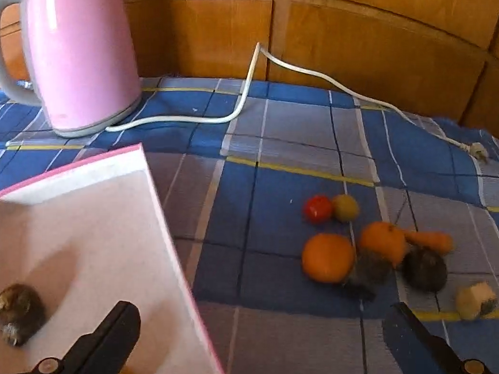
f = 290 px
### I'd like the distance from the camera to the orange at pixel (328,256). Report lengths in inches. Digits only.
8.0

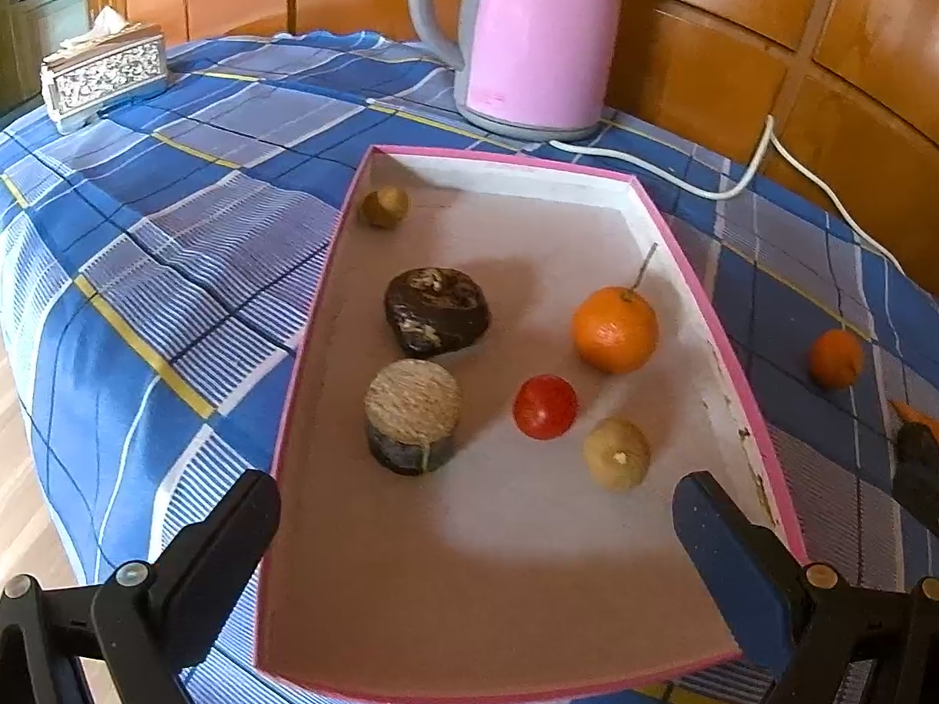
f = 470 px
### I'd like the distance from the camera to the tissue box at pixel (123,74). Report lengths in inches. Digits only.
15.7

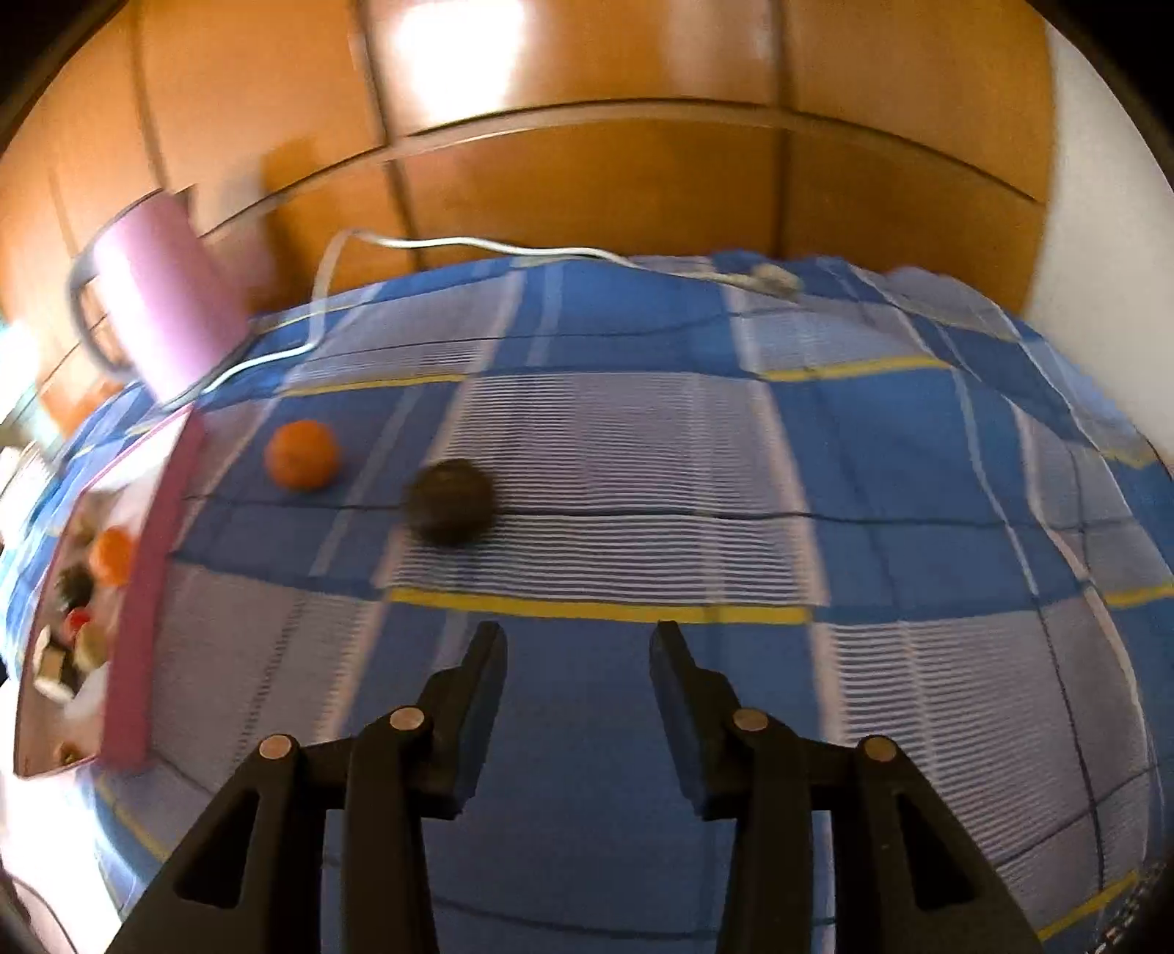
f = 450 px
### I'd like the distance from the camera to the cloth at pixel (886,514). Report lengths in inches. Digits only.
6.8

